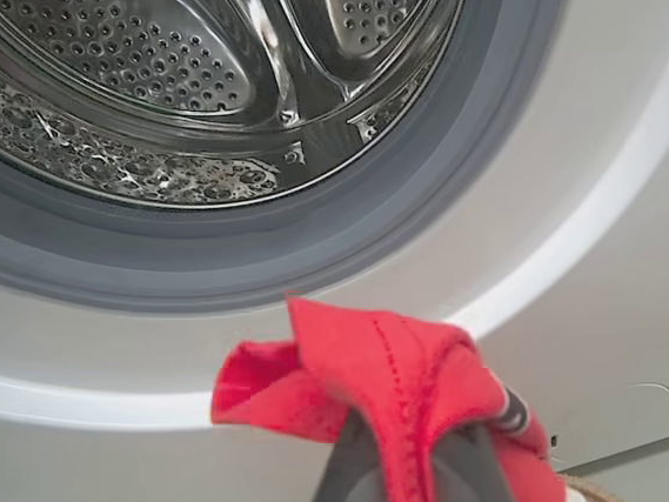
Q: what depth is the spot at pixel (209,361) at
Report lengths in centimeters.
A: The camera is 33.5 centimeters from the spot at pixel (209,361).
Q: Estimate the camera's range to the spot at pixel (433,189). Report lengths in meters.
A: Maybe 0.292 meters.
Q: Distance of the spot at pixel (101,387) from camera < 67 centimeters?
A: Yes.
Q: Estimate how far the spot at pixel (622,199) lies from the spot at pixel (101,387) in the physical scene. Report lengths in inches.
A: ~12.1 inches
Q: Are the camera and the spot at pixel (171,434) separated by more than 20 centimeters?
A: Yes.
